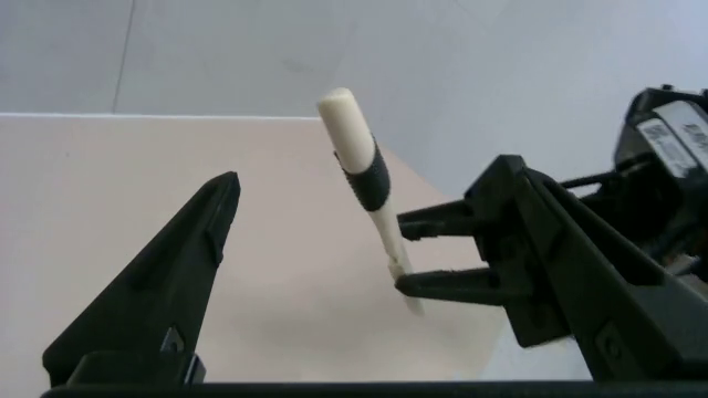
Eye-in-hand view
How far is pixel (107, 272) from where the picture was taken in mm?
351 mm
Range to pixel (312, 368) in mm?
374 mm
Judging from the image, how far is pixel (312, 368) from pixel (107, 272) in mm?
225 mm
